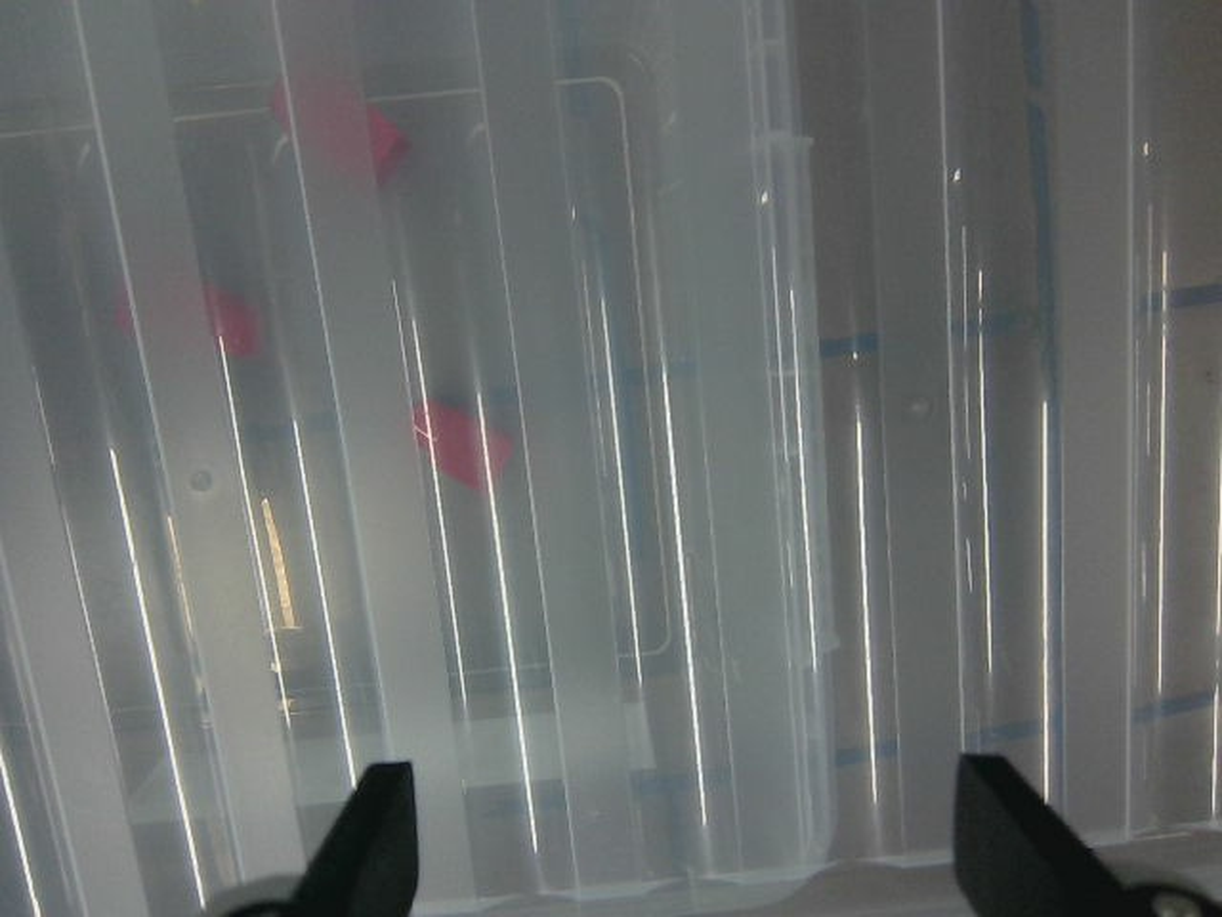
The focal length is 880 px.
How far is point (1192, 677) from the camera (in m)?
0.521
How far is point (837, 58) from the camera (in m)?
0.452
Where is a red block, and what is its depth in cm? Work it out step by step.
Pixel: (447, 434)
Edges: (413, 419), (503, 469)
Apparent size = sqrt((503 - 413)^2 + (469 - 419)^2) = 103 px
Actual size ≈ 5.4 cm
Distance from the camera = focal length * actual size / apparent size = 880 * 5.4 / 103 = 46.1 cm
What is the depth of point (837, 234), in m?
0.467
